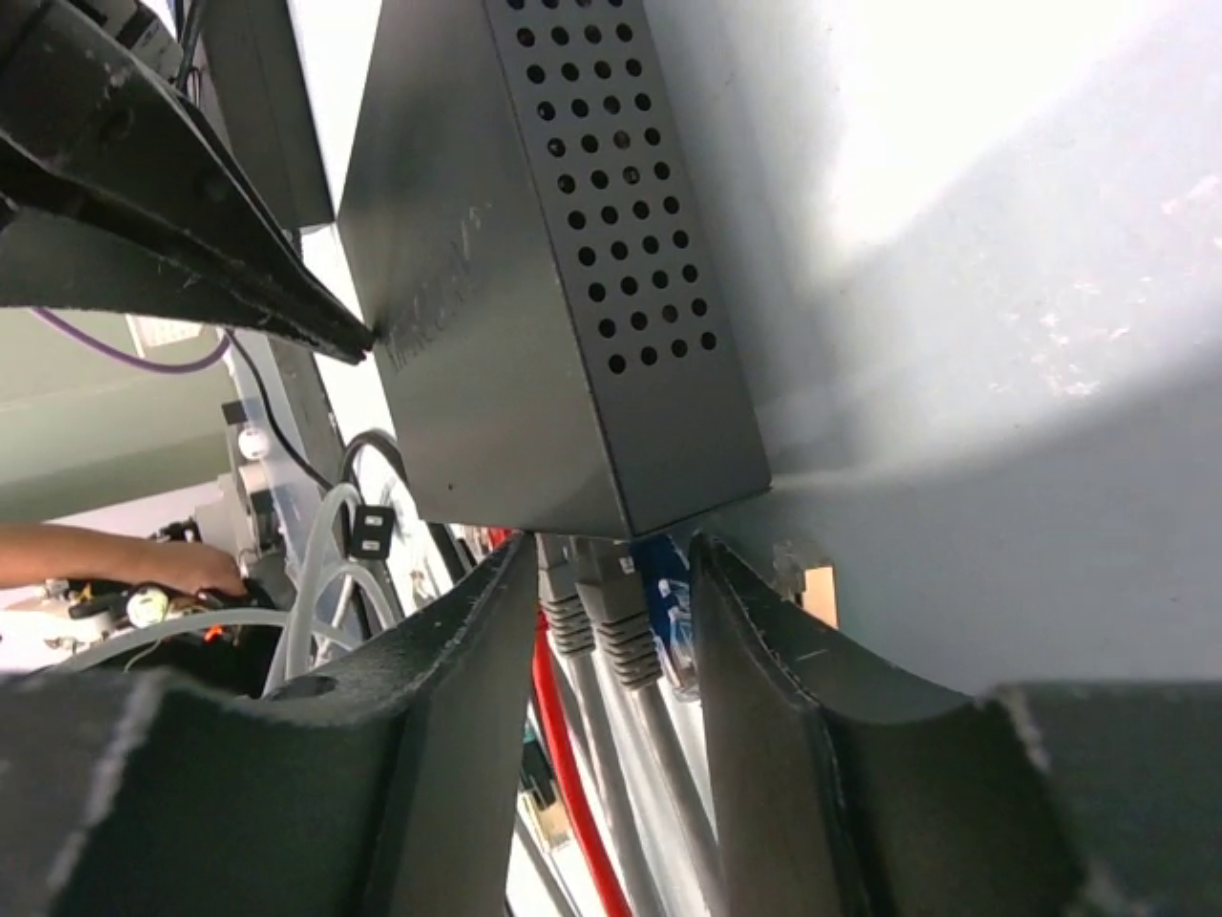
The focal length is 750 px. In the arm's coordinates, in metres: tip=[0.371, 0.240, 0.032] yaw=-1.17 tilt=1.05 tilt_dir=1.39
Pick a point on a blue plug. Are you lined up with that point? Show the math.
Blue plug: at (667, 597)
Going straight down, the gripper lands at: (613, 548)
Error right in the picture ≈ 0.009 m
Error up in the picture ≈ -0.008 m
Picture right, in the arm's axes = (cos(yaw), sin(yaw)) = (cos(-1.17), sin(-1.17)) = (0.390, -0.921)
Picture up, in the arm's axes = (-sin(yaw), cos(yaw)) = (0.921, 0.390)
Move = error right × picture right + error up × picture up = 0.009 × (0.390, -0.921) + (-0.008) × (0.921, 0.390) = (-0.004, -0.011) m
Goal = tip + move = (0.371, 0.240) + (-0.004, -0.011) = (0.367, 0.229) m
Length of the move = √((-0.004)² + (-0.011)²) = 0.012 m
Lined up (within 0.02 m)? 0.012 < 0.02, so yes
